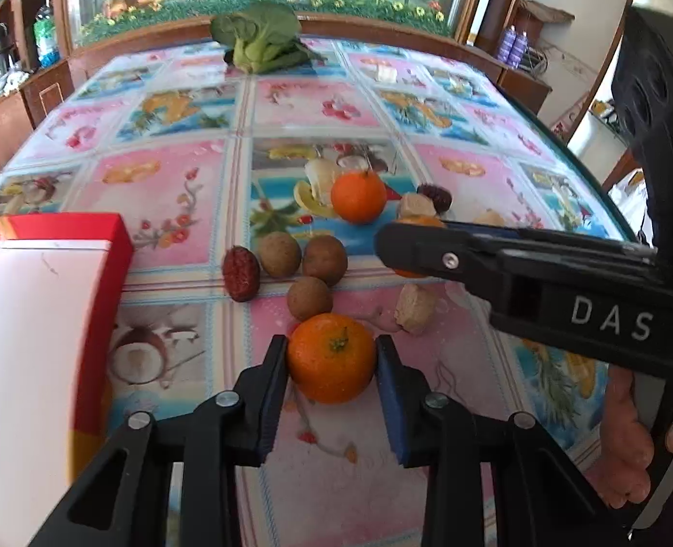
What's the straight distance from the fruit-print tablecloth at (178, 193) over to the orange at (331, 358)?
155 millimetres

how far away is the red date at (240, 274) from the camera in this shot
136 millimetres

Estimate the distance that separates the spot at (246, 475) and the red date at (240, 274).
92 millimetres

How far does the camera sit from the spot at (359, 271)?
165 millimetres

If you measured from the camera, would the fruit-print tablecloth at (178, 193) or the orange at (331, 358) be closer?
The orange

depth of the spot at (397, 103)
313 millimetres

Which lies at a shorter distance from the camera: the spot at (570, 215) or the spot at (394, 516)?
The spot at (394, 516)

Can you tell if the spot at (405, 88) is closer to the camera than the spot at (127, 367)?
No

